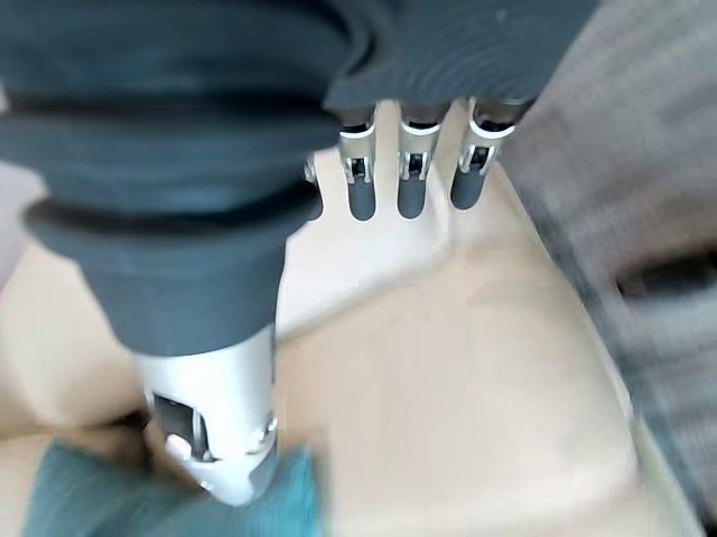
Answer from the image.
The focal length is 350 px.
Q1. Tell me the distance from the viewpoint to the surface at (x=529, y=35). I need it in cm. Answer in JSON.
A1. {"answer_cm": 6}

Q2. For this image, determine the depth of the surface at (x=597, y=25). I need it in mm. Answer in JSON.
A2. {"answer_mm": 529}

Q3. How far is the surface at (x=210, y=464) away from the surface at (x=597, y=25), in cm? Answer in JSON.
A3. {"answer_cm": 75}

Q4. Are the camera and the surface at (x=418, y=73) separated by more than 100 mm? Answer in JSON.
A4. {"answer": false}

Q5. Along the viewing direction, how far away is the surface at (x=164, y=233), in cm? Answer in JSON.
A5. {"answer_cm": 5}

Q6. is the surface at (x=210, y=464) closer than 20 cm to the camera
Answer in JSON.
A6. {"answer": true}

